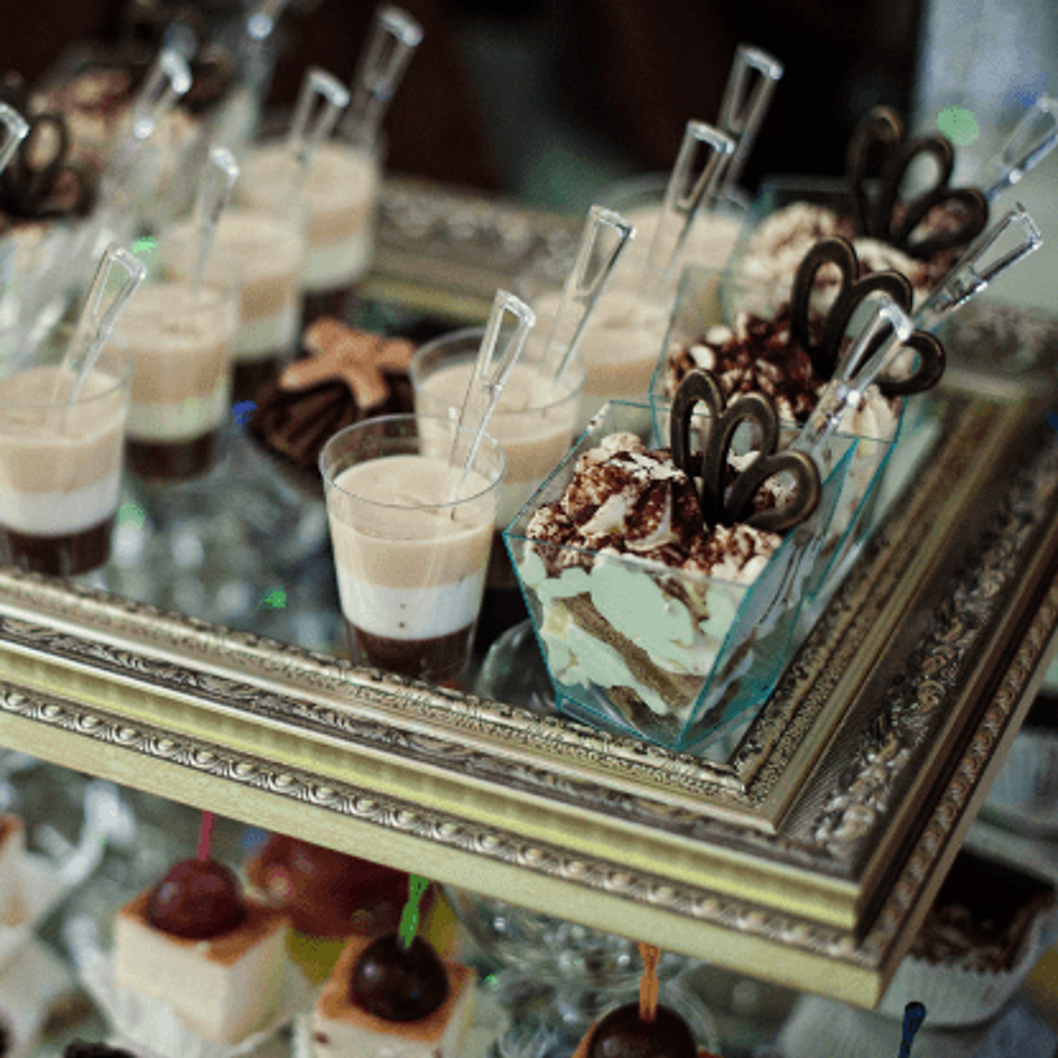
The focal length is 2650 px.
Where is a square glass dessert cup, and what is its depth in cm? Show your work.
Position in the image: (666, 613)
Opposite edges: (526, 605), (804, 623)
Size in pixels = sqrt((804 - 526)^2 + (623 - 605)^2) = 279 px
True size: about 6.2 cm
Depth = focal length * true size / size in pixels = 2650 * 6.2 / 279 = 58.9 cm
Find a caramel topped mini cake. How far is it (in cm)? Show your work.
Position in the image: (205, 952)
Opposite edges: (141, 893), (274, 1018)
Size in pixels = sqrt((274 - 141)^2 + (1018 - 893)^2) = 183 px
True size: about 4.5 cm
Depth = focal length * true size / size in pixels = 2650 * 4.5 / 183 = 65.2 cm
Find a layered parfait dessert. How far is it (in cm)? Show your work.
Position in the image: (409, 541)
Opposite edges: (401, 416), (421, 679)
Size in pixels = sqrt((421 - 401)^2 + (679 - 416)^2) = 264 px
True size: about 6.2 cm
Depth = focal length * true size / size in pixels = 2650 * 6.2 / 264 = 62.2 cm
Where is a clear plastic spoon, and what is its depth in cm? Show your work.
Position in the image: (488, 383)
Opposite edges: (447, 500), (516, 297)
Size in pixels = sqrt((516 - 447)^2 + (500 - 297)^2) = 214 px
True size: about 5.2 cm
Depth = focal length * true size / size in pixels = 2650 * 5.2 / 214 = 64.4 cm
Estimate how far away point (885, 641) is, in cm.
63.1
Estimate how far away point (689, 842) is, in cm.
55.8
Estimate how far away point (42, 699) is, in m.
0.612
